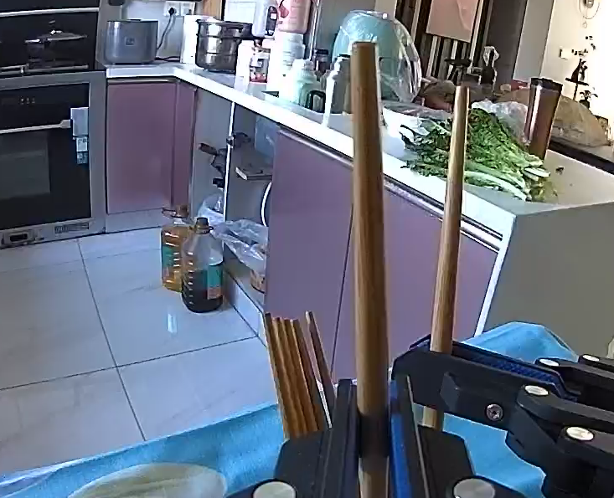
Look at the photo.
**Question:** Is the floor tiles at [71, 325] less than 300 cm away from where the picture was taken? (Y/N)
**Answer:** Y

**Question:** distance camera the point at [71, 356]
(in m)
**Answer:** 1.58 m

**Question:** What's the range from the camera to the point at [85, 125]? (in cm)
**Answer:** 212 cm

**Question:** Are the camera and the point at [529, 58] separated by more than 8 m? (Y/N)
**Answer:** N

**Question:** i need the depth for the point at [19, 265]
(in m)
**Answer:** 2.03 m

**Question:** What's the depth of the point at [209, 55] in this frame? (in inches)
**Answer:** 81 in

